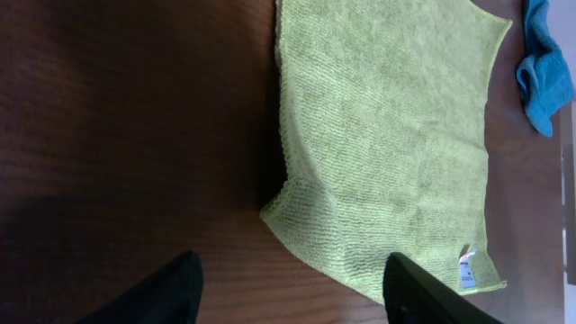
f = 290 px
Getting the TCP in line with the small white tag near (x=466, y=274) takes 6.6 in right and 5.7 in down.
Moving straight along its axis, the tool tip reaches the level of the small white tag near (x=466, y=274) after 5.1 in.
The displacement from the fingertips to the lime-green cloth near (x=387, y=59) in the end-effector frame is 2.7 in right, 1.8 in up and 5.6 in forward.
